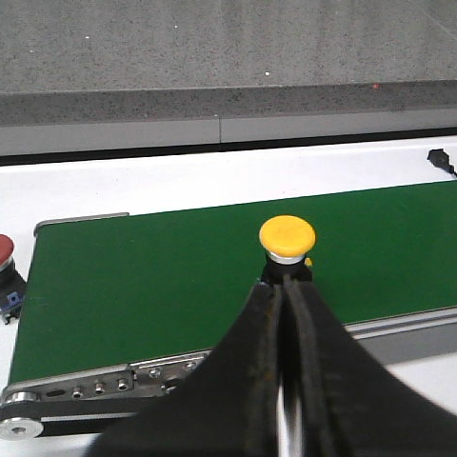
<question>How far should the jaws open to grab the yellow button? In cm, please.</question>
<answer>3.5 centimetres</answer>
<question>Guess how far the yellow button is from the lens. In cm, please.</question>
<answer>29.5 centimetres</answer>
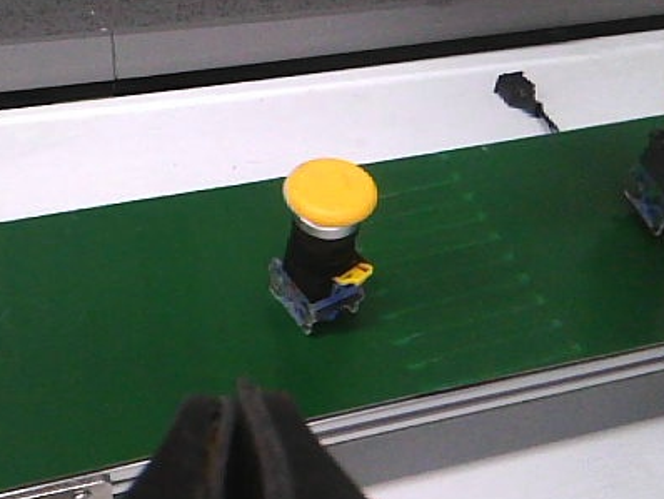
<question>Guess how far the yellow button is from the lens. In cm, please.</question>
<answer>31.2 centimetres</answer>
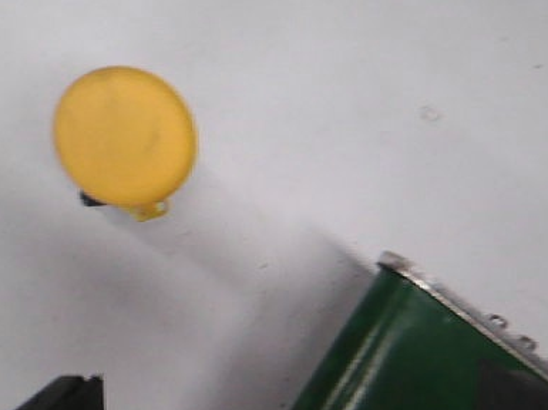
<question>Guess how far the yellow button is from the lens. In cm, please.</question>
<answer>18.9 centimetres</answer>
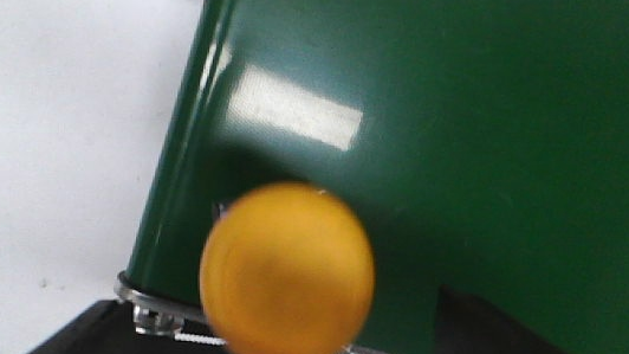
<question>Guess how far the yellow button is from the lens. In cm, please.</question>
<answer>13.9 centimetres</answer>
